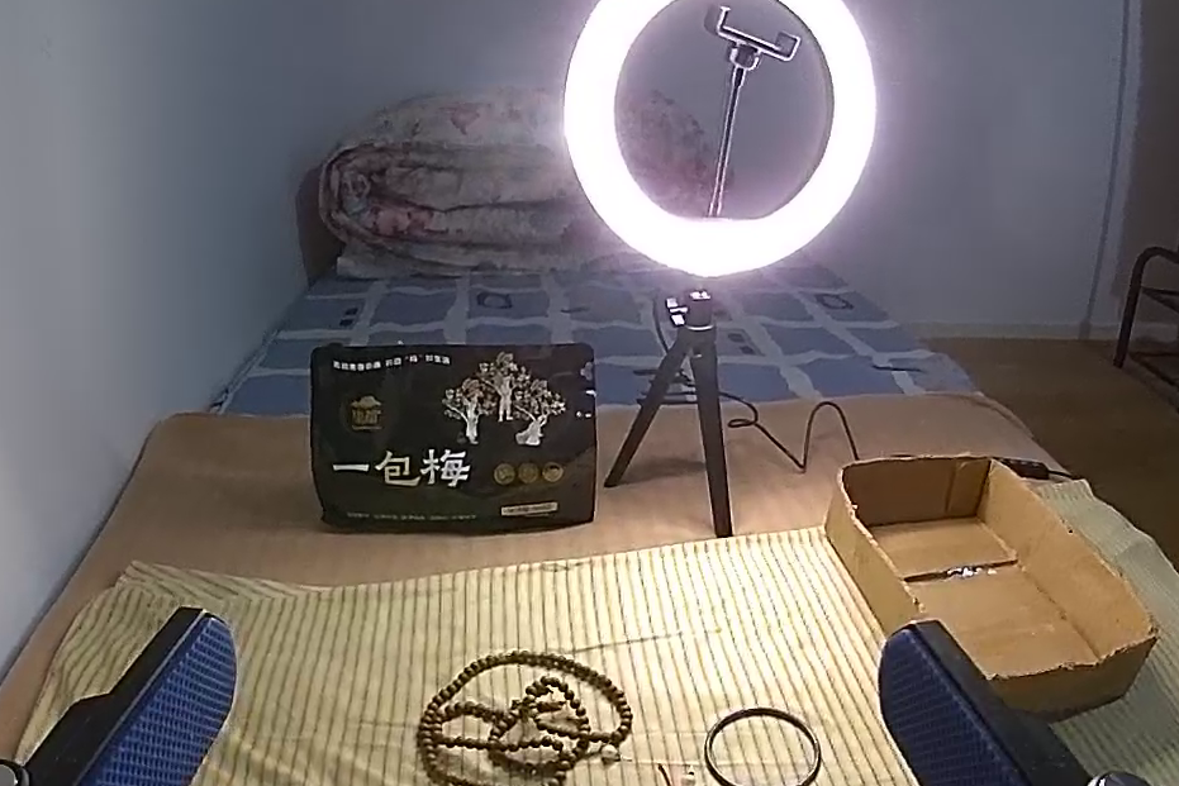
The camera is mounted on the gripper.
- estimated width of the black snack bag: 0.15 m
- foreground pick, the small black tripod located at (x=689, y=310) vs the striped bedsheet located at (x=802, y=334): the small black tripod
- the striped bedsheet located at (x=802, y=334)–the black snack bag located at (x=429, y=437) distance: 0.71 m
- depth reading for the black snack bag: 0.63 m
